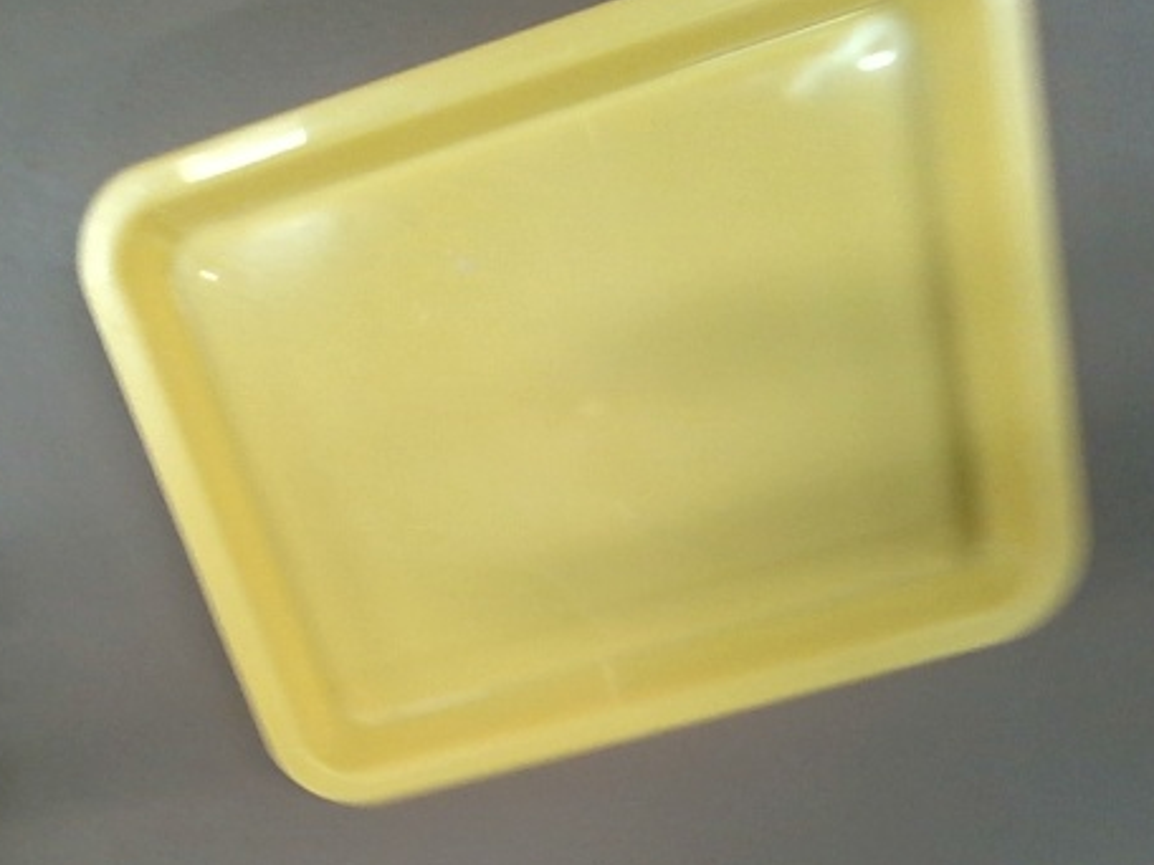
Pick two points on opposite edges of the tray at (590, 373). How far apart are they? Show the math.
Physical span ~ 33.5 cm
Opposite edges: (162, 487), (1050, 254)
Apparent span = sqrt((1050 - 162)**2 + (487 - 254)**2) = 918 px
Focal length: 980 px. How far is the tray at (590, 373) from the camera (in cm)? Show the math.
Distance from the camera = focal length * physical span / apparent span = 980 * 33.5 / 918 = 35.8 cm
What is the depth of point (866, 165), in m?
0.360
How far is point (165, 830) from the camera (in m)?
0.462
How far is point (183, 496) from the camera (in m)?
0.377
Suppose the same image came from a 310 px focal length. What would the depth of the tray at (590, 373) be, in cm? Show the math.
Distance from the camera = focal length * physical span / apparent span = 310 * 33.5 / 918 = 11.3 cm
